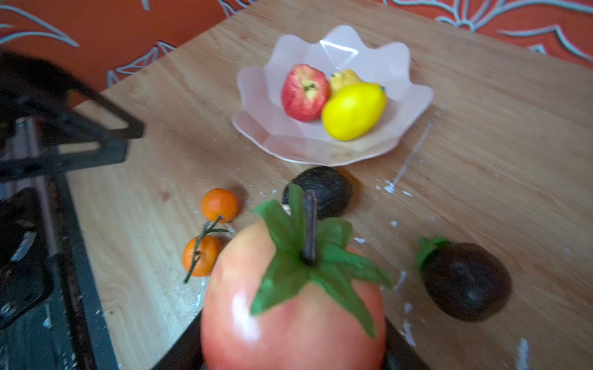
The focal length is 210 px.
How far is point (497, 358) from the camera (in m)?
0.181
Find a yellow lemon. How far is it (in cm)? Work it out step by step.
Location: (353, 111)
Opposite edges: (340, 90), (370, 128)
Span in pixels = √((370 - 340)² + (128 - 90)²) = 48 px
Actual span ≈ 5.8 cm
Depth = focal length · actual span / span in pixels = 210 · 5.8 / 48 = 25.4 cm
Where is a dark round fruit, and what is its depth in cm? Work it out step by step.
Location: (322, 180)
Opposite edges: (310, 168), (342, 212)
Span in pixels = √((342 - 310)² + (212 - 168)²) = 54 px
Actual span ≈ 5.7 cm
Depth = focal length · actual span / span in pixels = 210 · 5.7 / 54 = 22.2 cm
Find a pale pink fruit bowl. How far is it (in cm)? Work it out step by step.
Location: (301, 143)
Opposite edges: (238, 113), (411, 83)
Span in pixels = √((411 - 238)² + (113 - 83)²) = 176 px
Actual span ≈ 24.1 cm
Depth = focal length · actual span / span in pixels = 210 · 24.1 / 176 = 28.8 cm
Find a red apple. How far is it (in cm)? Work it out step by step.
Location: (305, 89)
Opposite edges: (284, 84), (325, 103)
Span in pixels = √((325 - 284)² + (103 - 84)²) = 45 px
Actual span ≈ 6.2 cm
Depth = focal length · actual span / span in pixels = 210 · 6.2 / 45 = 28.9 cm
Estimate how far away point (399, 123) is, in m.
0.258
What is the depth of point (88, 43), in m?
0.446
